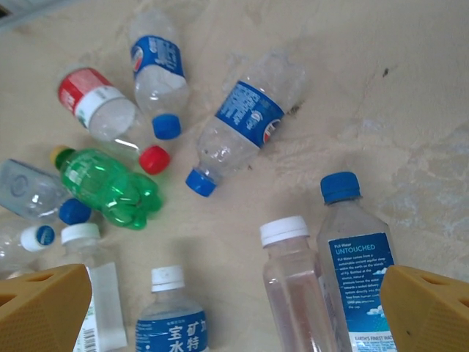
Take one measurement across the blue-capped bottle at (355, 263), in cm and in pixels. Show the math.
Actual size ≈ 5.0 cm
Edges: (321, 269), (393, 257)
Size in pixels = √((393 - 321)² + (269 - 257)²) = 73 px
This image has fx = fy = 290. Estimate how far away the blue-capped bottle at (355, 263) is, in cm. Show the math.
Depth = focal length · actual size / size in pixels = 290 · 5.0 / 73 = 19.9 cm
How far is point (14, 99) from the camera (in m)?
0.489
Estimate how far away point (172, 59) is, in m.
0.335
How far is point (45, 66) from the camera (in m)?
0.479
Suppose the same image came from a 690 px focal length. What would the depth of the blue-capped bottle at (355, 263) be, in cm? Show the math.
Depth = focal length · actual size / size in pixels = 690 · 5.0 / 73 = 47.3 cm
